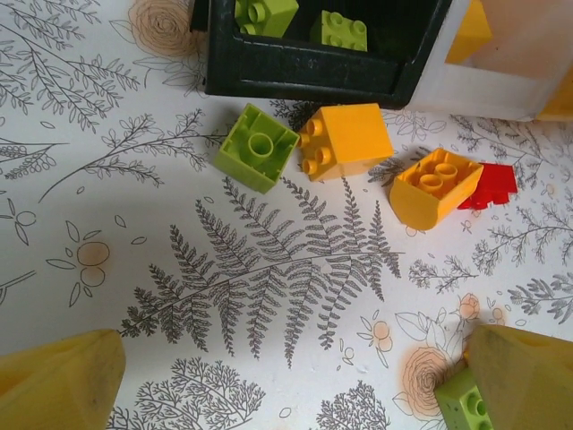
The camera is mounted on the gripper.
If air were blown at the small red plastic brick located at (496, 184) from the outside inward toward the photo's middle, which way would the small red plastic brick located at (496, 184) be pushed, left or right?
Left
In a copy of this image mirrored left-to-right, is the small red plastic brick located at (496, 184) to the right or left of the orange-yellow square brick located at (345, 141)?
Left
